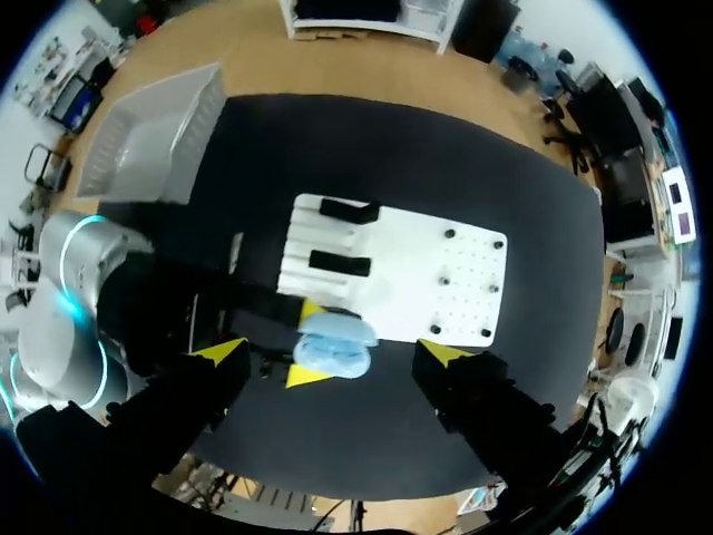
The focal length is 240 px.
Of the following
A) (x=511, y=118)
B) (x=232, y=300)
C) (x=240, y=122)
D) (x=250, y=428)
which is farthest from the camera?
(x=511, y=118)

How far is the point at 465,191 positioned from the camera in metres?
0.287

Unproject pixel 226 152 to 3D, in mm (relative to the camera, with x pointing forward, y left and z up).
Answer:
(302, 174, 165)

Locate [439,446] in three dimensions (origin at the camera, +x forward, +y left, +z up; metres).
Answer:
(0.257, -0.152, -0.289)

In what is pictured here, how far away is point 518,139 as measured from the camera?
3.457 ft

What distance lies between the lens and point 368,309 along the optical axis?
0.899 ft

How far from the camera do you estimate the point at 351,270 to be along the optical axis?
0.848 ft

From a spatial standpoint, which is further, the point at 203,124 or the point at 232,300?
the point at 203,124

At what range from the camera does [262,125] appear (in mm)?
304

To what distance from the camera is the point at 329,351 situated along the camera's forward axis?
0.145 m

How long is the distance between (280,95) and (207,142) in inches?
5.57

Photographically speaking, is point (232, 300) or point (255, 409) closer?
point (232, 300)

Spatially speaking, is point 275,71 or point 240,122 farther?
point 275,71

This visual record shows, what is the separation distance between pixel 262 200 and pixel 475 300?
0.309 m

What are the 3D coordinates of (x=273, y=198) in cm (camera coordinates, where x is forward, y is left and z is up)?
(29.2, 8.8, 8.0)

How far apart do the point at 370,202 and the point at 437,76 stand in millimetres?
1527

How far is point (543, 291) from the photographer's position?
0.271 m

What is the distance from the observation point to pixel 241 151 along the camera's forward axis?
301mm

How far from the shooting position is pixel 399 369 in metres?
0.271

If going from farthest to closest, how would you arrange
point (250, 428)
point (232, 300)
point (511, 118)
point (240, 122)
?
1. point (511, 118)
2. point (240, 122)
3. point (250, 428)
4. point (232, 300)

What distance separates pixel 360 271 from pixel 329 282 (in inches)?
1.88

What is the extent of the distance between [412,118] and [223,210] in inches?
12.10

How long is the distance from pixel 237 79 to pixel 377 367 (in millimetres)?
1777
